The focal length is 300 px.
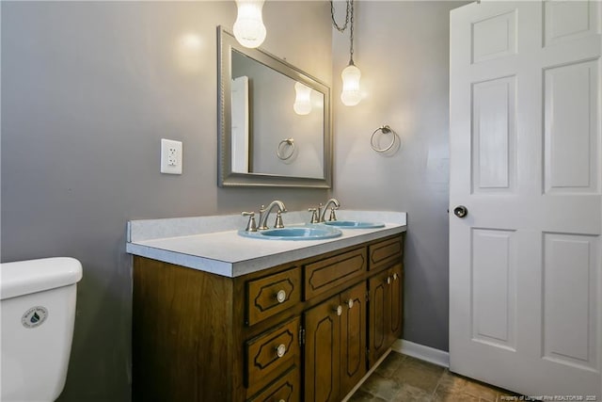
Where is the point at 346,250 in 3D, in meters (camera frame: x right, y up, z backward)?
(0.19, -0.21, -1.26)

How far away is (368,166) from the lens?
1953 millimetres

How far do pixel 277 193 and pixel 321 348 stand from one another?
858 millimetres

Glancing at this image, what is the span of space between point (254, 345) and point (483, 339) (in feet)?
4.19

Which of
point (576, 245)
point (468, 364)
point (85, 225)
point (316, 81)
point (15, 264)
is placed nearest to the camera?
point (15, 264)

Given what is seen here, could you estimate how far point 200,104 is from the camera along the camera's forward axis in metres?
1.28

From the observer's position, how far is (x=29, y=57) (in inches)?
33.7

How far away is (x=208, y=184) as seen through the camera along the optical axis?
1.32 meters

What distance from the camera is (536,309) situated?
1377 millimetres

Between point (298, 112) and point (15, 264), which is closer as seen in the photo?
point (15, 264)

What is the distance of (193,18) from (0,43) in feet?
2.13

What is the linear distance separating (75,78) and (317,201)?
1392mm

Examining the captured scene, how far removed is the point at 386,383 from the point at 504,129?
4.54ft

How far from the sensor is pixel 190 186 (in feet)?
4.10

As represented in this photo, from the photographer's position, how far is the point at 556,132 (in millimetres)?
1318

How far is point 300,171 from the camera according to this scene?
183 cm

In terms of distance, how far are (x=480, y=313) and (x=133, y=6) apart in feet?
6.59

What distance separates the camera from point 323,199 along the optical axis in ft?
6.72

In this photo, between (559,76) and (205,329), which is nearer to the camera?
(205,329)

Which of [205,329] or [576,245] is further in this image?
[576,245]

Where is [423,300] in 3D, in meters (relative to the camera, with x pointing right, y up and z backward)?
(0.72, -0.59, -1.76)

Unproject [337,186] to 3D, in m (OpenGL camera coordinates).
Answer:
(0.25, 0.10, -2.10)

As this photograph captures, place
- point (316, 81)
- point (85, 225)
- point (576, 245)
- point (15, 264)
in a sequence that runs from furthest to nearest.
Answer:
point (316, 81) → point (576, 245) → point (85, 225) → point (15, 264)
